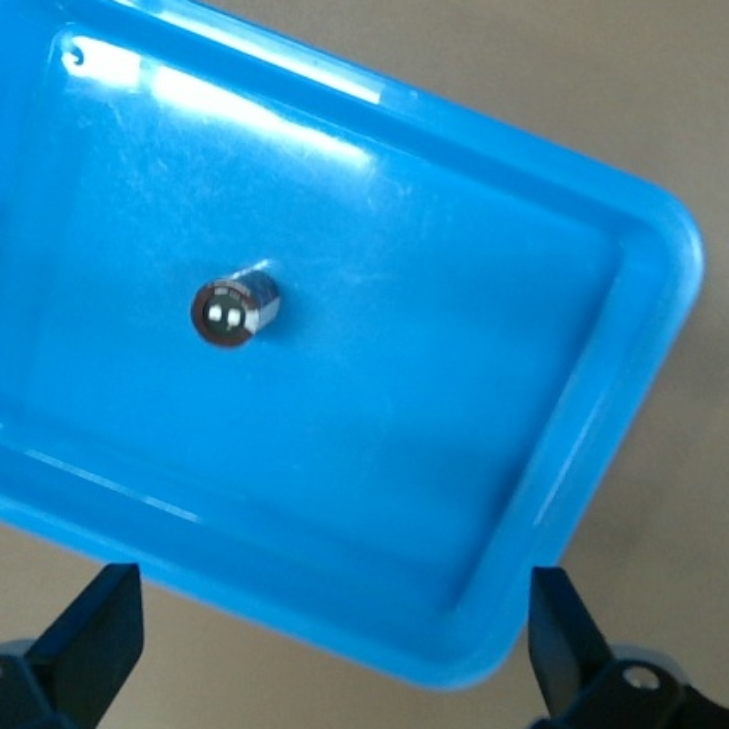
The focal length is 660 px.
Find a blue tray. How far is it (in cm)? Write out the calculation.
Position in the image: (355, 479)
Opposite edges: (158, 579), (361, 68)
Apparent size = √((361 - 158)² + (579 - 68)²) = 550 px
True size ≈ 26.1 cm
Distance from the camera = focal length × true size / apparent size = 660 × 26.1 / 550 = 31.3 cm
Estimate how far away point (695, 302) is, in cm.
30.9
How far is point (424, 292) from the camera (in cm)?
31.7
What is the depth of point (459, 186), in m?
0.304
